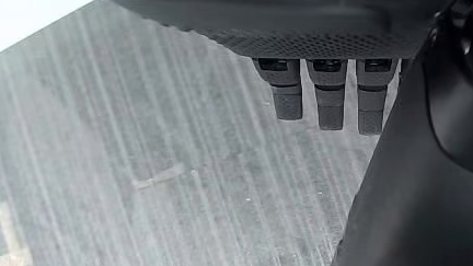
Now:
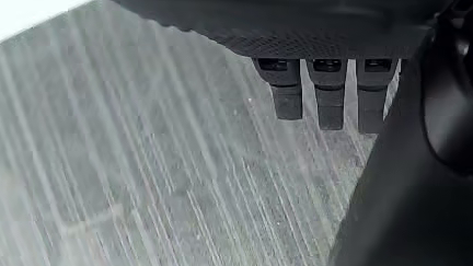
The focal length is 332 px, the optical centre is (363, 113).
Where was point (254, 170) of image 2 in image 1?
[299, 140]
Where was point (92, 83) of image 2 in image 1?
[157, 51]
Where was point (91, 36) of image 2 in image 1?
hidden
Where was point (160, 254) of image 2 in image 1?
[215, 212]
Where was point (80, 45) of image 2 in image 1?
hidden
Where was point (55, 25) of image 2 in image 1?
out of view
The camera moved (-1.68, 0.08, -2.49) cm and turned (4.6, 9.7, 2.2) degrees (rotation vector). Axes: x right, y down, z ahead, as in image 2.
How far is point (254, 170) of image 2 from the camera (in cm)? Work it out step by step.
Match in image 1: (299, 140)
Lens distortion: small
With the camera's turn undone = (299, 140) rotated by (-4.6, -9.7, -2.2) degrees = (239, 173)
Disparity in x = 239 − 254 = -15 px
Pixels from centre = 239 − 363 = -124 px
Depth = (focal length × move right − pixels from centre × move ahead) ÷ disparity = (332 × (-1.68) − (-124) × (-2.49)) ÷ (-15) = (-557.76 − 308.76) ÷ (-15) = -866.52 ÷ (-15) = 57.8 cm
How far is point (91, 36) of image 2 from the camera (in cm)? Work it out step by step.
Match in image 1: hidden, so can't triangulate
Depth ≈ 57.6 cm
